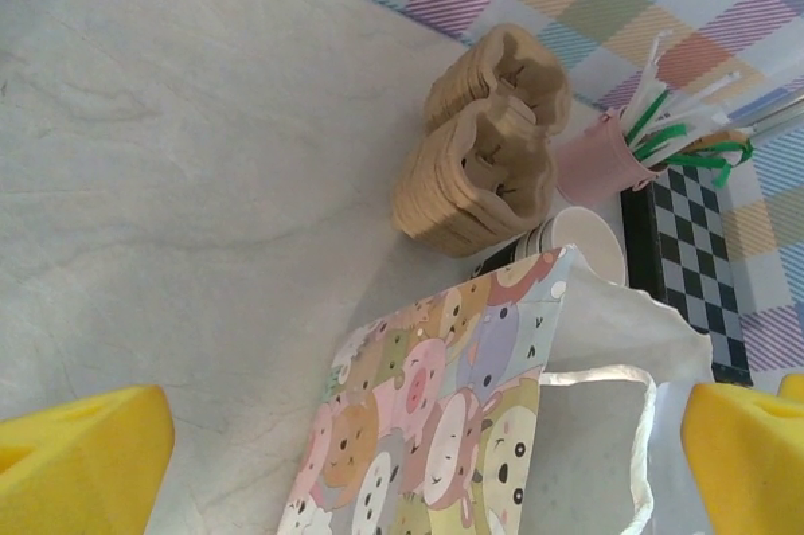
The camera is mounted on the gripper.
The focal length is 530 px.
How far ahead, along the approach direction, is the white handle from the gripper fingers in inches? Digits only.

3.2

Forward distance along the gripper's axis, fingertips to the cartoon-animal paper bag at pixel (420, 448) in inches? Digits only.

4.8

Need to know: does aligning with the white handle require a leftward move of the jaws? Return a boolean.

false

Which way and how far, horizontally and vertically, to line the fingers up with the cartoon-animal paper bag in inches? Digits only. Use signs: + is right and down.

(-0.1, +6.1)

